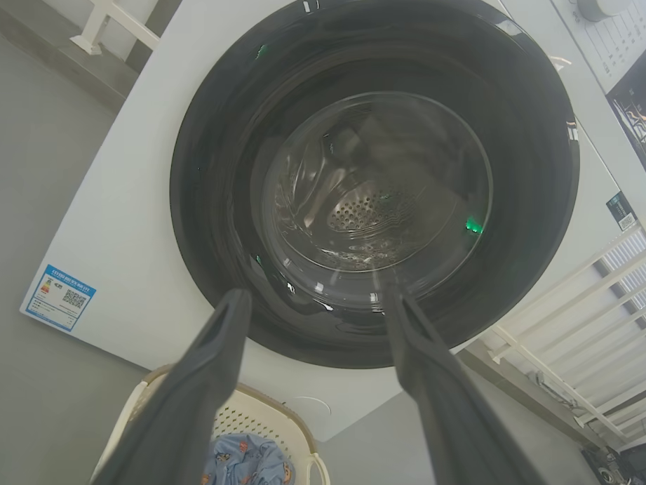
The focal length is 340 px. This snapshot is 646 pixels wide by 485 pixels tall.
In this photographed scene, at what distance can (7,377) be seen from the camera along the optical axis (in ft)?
1.437

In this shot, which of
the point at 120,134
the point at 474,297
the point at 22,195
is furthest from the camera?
the point at 22,195

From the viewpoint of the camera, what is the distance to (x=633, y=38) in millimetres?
360

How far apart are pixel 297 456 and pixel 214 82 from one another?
1.762ft

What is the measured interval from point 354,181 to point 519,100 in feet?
0.673

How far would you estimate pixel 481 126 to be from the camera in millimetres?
384

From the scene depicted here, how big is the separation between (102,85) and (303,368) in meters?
1.057

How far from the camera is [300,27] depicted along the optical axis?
0.311 meters

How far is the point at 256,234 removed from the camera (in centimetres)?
44.3

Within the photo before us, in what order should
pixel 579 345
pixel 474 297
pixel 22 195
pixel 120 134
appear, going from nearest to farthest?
pixel 120 134 < pixel 474 297 < pixel 22 195 < pixel 579 345

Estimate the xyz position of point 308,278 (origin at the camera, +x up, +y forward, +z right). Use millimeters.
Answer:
(-56, 515, -21)

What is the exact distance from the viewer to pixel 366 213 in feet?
1.613

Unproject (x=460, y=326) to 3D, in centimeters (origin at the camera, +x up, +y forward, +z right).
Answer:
(-12.5, 50.1, 20.4)

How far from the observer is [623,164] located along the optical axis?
42.7 centimetres

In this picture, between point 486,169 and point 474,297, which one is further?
point 474,297

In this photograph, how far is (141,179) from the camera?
0.396 metres

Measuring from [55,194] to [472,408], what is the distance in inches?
34.92

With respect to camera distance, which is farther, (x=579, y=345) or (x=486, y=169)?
(x=579, y=345)

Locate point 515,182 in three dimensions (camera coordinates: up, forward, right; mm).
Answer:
(71, 410, 230)

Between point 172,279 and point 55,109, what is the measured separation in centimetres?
78.6

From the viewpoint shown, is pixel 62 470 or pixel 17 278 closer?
pixel 62 470

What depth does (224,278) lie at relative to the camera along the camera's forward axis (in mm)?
440

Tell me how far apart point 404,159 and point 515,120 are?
12.9 centimetres
